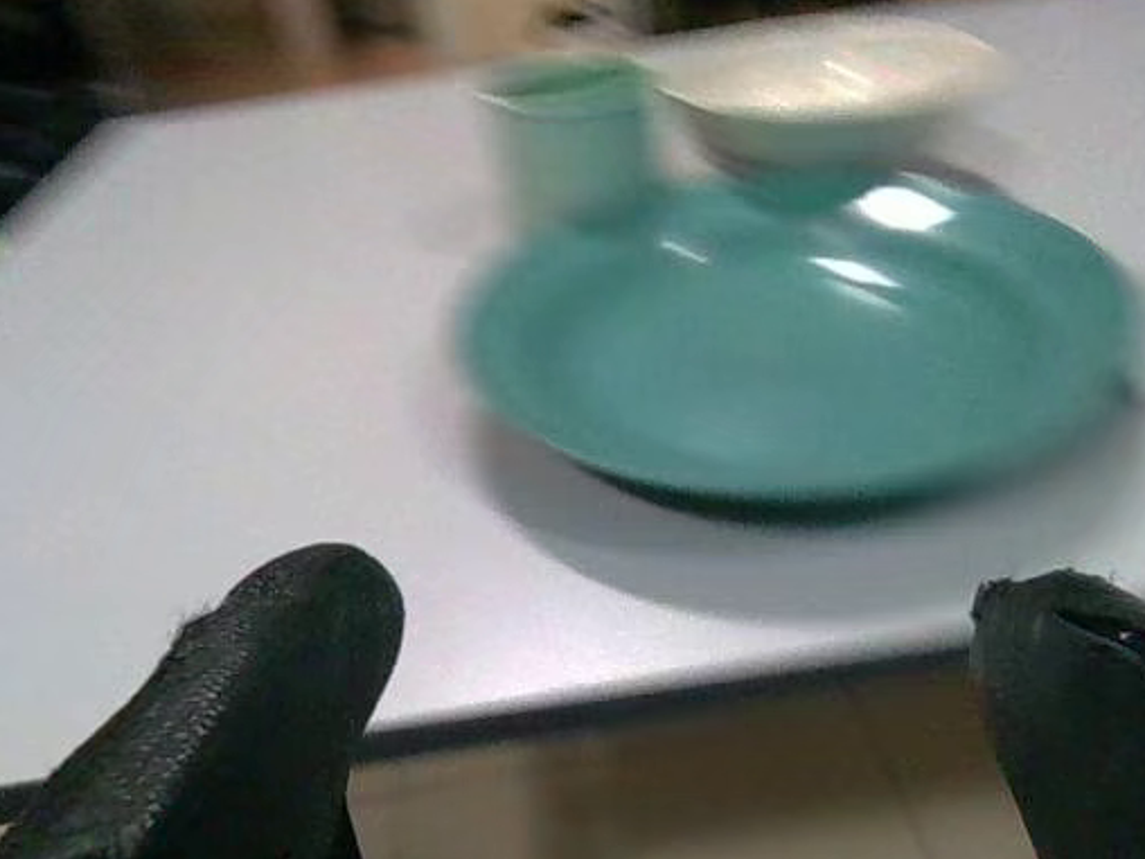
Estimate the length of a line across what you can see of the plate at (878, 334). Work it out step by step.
True size ~ 21.8 cm
Edge pixels: (463, 351), (1134, 324)
Apparent size = sqrt((1134 - 463)**2 + (351 - 324)**2) = 672 px
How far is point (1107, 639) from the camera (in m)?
0.077
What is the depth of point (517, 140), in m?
0.396
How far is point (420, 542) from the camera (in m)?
0.294
